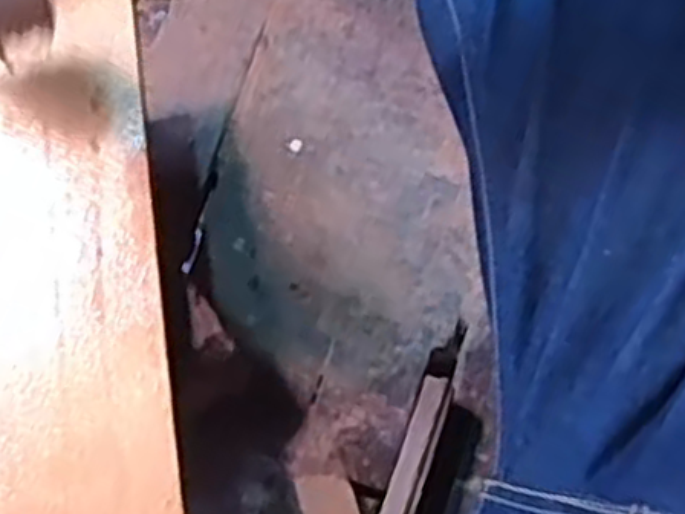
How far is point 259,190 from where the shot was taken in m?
0.707

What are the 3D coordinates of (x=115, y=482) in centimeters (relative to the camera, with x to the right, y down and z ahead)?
(-11.8, 11.7, 53.1)

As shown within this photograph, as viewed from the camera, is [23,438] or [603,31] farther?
[23,438]

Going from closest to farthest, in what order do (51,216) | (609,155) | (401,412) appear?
(609,155) → (51,216) → (401,412)

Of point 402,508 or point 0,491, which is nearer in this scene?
point 0,491

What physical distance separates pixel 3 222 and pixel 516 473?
32.2cm

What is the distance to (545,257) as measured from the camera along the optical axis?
471 millimetres

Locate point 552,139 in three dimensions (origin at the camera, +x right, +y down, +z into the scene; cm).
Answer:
(9.8, -5.4, 47.0)

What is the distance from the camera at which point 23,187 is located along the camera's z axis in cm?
59.1

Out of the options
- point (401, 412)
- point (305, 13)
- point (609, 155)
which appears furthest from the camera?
point (305, 13)

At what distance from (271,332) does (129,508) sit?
0.177 m

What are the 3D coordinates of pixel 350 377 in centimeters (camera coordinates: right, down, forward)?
(0.5, 7.8, 66.0)

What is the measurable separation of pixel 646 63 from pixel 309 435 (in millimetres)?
319

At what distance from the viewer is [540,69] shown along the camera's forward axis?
1.545 feet

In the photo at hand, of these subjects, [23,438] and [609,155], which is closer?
[609,155]

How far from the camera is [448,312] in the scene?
0.669m

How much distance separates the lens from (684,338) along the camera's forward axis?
0.439 meters

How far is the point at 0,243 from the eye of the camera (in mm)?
577

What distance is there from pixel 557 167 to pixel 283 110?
0.297 metres

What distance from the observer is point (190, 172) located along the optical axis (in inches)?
27.92

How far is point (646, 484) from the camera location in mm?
417

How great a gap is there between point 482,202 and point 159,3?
1.196 ft

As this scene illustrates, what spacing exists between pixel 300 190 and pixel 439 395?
186 mm
